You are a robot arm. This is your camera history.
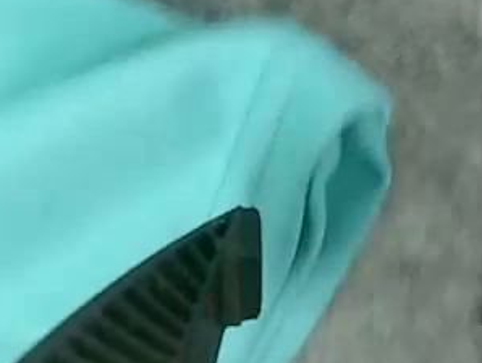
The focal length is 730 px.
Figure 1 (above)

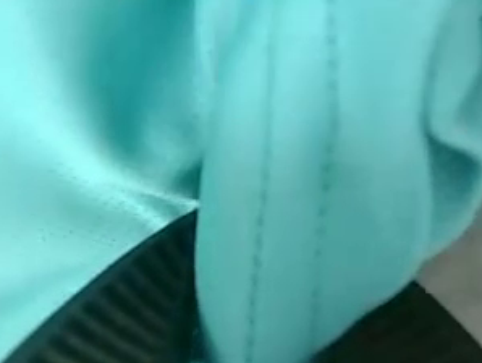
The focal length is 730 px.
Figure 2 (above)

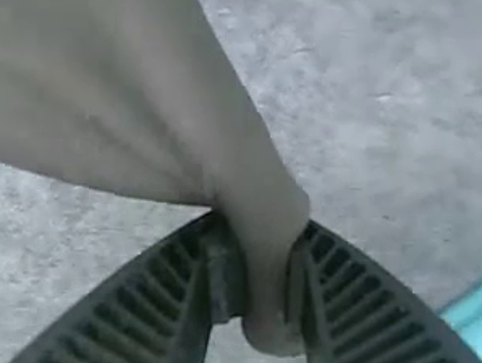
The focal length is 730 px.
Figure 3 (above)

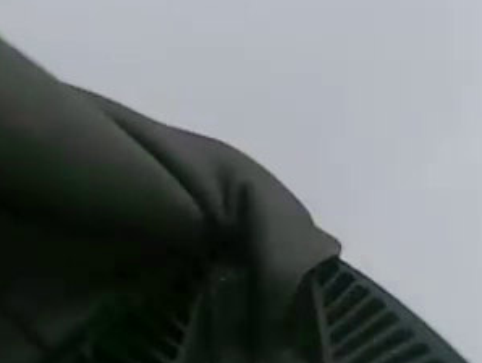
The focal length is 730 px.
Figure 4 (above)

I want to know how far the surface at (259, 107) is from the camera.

Around 54.3 cm.

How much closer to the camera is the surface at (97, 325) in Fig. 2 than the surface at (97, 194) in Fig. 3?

16.7 cm.

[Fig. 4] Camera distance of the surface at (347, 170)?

Around 55.7 cm.

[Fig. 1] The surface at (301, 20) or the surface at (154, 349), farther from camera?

The surface at (301, 20).

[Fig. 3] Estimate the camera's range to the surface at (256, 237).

Around 13.3 cm.

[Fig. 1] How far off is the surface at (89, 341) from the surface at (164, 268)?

Around 1.9 cm.

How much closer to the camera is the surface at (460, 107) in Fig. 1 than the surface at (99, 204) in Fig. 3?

10.0 cm.

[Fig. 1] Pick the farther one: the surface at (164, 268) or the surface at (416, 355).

The surface at (416, 355).

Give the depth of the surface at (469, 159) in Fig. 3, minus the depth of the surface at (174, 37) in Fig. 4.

-25.1 cm.

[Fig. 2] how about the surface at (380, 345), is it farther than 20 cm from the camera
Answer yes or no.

No.

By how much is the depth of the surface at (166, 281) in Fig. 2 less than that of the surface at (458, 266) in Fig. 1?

7.0 cm.

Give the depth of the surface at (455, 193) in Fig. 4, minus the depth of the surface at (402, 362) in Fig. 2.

47.1 cm.

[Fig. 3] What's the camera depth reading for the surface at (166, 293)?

Around 11.2 cm.

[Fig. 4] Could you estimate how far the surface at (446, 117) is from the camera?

Around 55.7 cm.

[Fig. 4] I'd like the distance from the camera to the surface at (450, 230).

Around 57.1 cm.

